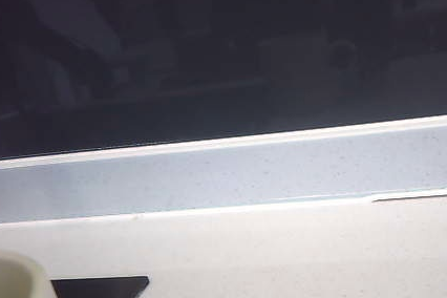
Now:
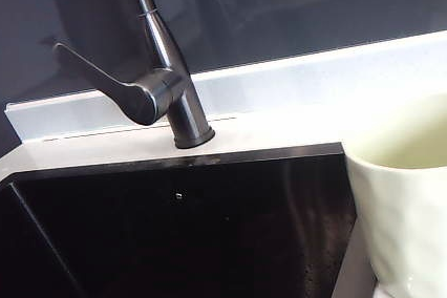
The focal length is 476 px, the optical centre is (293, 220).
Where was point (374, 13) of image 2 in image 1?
[143, 108]
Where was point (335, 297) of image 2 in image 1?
out of view
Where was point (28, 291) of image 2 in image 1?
out of view
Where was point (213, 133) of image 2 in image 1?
out of view
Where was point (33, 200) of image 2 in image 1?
out of view
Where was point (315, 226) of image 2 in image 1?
out of view
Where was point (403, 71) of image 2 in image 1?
[180, 183]
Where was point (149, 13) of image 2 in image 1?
out of view
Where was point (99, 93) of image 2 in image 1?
out of view
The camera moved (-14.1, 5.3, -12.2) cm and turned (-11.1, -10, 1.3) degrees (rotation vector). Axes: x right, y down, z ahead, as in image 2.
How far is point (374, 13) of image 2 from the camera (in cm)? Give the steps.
In image 1: (143, 108)
Lens distortion: small
With the camera's turn undone = (143, 108) rotated by (11.1, 10, -1.3) degrees = (220, 14)
Disparity in x = 220 − 374 = -154 px
Pixels from centre = 220 − 293 = -73 px
Depth = (focal length × move right − pixels from centre × move ahead) ÷ disparity = (476 × (-14.1) − (-73) × (-12.2)) ÷ (-154) = (-6711.6 − 890.6) ÷ (-154) = -7602.2 ÷ (-154) = 49.4 cm
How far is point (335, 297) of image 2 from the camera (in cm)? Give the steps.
In image 1: out of view, so can't triangulate
Estimated depth ≈ 27.9 cm
